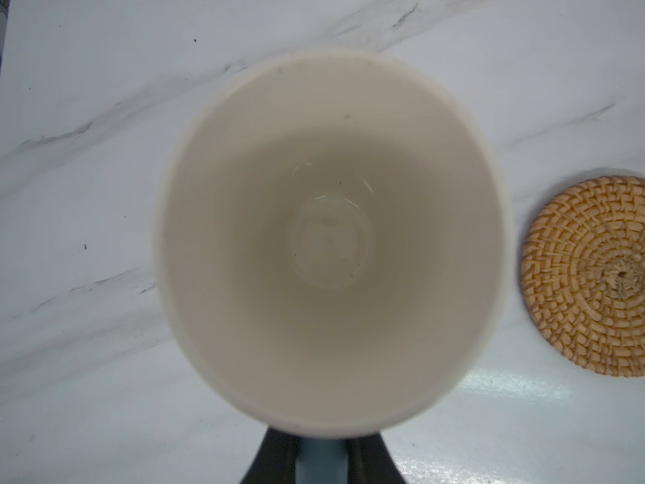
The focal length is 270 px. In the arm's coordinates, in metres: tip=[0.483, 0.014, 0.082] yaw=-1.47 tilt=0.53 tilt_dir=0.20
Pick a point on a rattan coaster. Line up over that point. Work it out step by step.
Rattan coaster: at (617, 276)
Where the gripper would land: (319, 392)
Error right in the image ~ 0.168 m
Error up in the image ~ 0.032 m
Image right, in the arm's axes = (cos(yaw), sin(yaw)) = (cos(-1.47), sin(-1.47)) = (0.101, -0.995)
Image up, in the arm's axes = (-sin(yaw), cos(yaw)) = (0.995, 0.101)
Move = error right * image right + error up * image up = 0.168 * (0.101, -0.995) + 0.032 * (0.995, 0.101) = (0.049, -0.164) m
New position = tip + move = (0.483, 0.014) + (0.049, -0.164) = (0.532, -0.150) m
Distance to move = sqrt(0.049**2 + (-0.164)**2) = 0.171 m
Lined up before moving (within 0.02 m)? 0.171 >= 0.02, so no
